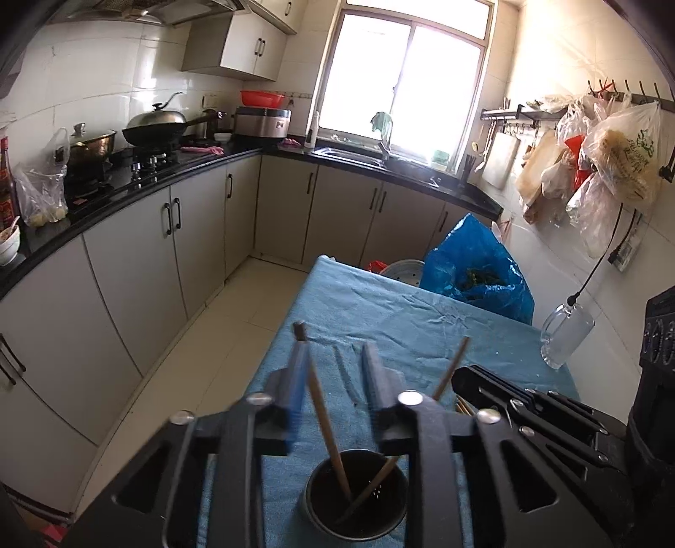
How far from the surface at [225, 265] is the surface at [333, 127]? About 132 centimeters.
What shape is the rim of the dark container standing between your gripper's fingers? Its rim is round.
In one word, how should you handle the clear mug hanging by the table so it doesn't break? Gently
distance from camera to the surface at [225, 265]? Around 140 centimeters.
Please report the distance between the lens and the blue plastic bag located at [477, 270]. Roughly 81 centimeters from the viewpoint.
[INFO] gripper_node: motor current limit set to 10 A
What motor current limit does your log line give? The motor current limit is set to 10 A.
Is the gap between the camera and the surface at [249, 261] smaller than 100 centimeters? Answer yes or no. No.
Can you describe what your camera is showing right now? I see a kitchen with grey cabinets along a dark counter, a bright window over the sink, bags hanging on the right wall, and a table with a blue cover in front of my gripper.
